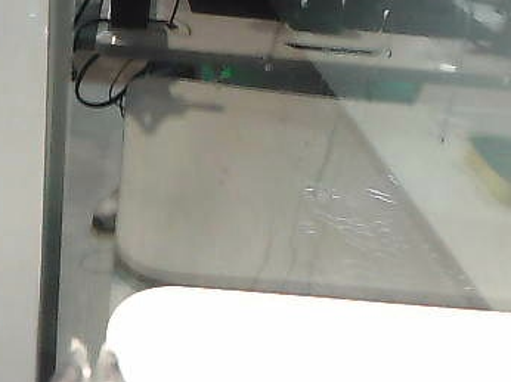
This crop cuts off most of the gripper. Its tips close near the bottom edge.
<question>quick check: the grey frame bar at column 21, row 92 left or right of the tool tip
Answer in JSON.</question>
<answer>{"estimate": "left"}</answer>
